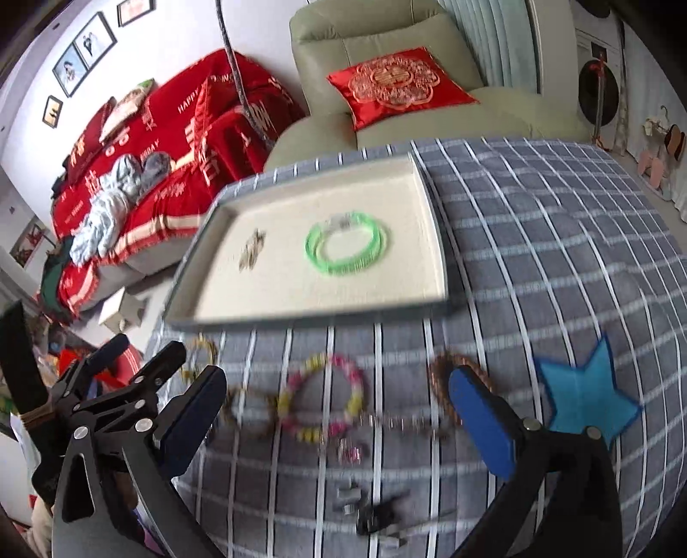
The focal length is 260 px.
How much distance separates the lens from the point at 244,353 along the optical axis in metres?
0.23

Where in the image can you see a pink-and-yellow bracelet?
(322, 399)

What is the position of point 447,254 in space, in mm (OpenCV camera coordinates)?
(102, -35, 226)

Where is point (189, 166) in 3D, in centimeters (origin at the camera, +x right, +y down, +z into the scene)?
(-68.9, -59.4, 99.3)

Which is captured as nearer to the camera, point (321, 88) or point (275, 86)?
point (321, 88)

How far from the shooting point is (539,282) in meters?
0.18

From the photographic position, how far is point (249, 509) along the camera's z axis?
0.15 metres

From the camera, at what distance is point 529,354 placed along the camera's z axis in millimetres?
155

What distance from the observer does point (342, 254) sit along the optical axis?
26.1 cm

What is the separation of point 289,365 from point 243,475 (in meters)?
0.11

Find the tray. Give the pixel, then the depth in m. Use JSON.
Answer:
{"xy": [301, 318], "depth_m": 0.204}

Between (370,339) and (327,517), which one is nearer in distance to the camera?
(327,517)

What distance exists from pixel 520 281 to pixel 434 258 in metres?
0.08

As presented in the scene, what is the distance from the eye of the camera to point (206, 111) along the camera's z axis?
0.74 m

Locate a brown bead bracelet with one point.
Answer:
(443, 378)

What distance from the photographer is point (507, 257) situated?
20.4cm

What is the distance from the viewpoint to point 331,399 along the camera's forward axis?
7.40 inches

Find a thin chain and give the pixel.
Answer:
(399, 423)

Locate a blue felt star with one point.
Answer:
[579, 395]

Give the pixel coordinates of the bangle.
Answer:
(348, 249)

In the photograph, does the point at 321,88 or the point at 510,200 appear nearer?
the point at 510,200

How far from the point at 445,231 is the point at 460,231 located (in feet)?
0.05

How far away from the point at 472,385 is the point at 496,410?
1.7cm
